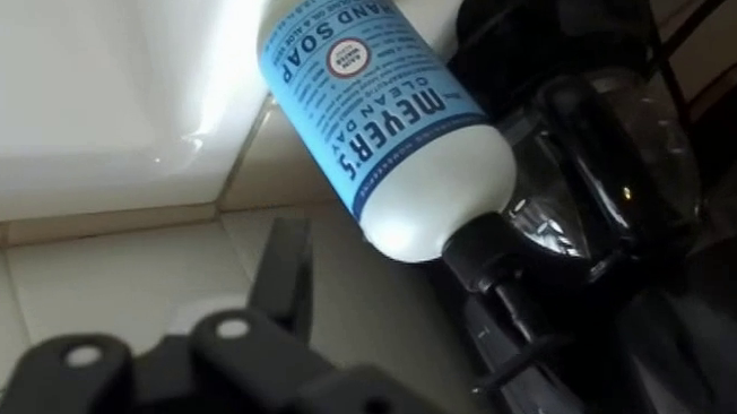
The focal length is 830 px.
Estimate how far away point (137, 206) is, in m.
0.42
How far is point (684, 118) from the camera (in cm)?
43.5
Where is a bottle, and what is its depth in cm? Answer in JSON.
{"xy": [379, 109], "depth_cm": 31.2}
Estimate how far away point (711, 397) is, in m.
0.35
